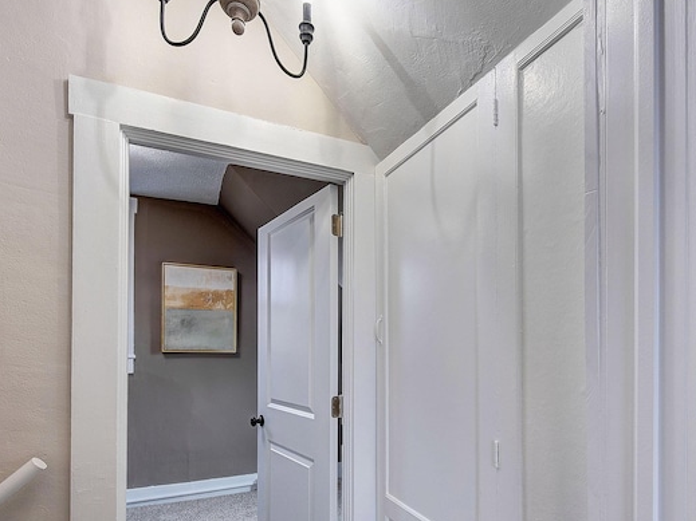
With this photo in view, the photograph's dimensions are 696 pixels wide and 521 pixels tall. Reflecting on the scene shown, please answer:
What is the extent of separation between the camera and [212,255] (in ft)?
13.4

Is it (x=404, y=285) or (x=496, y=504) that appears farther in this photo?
(x=404, y=285)

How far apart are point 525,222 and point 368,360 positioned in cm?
90

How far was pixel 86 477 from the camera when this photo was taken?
4.52 ft

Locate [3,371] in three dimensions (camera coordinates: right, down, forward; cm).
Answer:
(-88, 29, 132)

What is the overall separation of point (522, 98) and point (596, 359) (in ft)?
2.61

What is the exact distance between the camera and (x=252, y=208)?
3500mm

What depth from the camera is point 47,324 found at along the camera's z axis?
1.37 metres

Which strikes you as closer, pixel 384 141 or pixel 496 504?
pixel 496 504

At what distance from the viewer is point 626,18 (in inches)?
21.1

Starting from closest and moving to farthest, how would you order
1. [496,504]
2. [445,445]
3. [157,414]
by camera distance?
[496,504]
[445,445]
[157,414]

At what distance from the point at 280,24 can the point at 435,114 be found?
2.18 feet

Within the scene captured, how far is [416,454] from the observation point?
61.8 inches

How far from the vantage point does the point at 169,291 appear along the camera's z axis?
153 inches

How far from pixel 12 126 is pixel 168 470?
3.11 m

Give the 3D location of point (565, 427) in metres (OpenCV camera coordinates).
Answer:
(0.43, 0.33, 1.00)

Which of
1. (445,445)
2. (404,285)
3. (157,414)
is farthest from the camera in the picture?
(157,414)

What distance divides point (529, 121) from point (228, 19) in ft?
3.57

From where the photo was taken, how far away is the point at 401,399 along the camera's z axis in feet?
5.49

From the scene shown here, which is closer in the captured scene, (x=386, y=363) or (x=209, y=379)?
(x=386, y=363)

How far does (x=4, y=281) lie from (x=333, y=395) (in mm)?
1102

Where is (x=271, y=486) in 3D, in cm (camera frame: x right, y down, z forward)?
(-35, 105, 236)

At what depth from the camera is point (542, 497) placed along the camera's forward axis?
3.46 feet
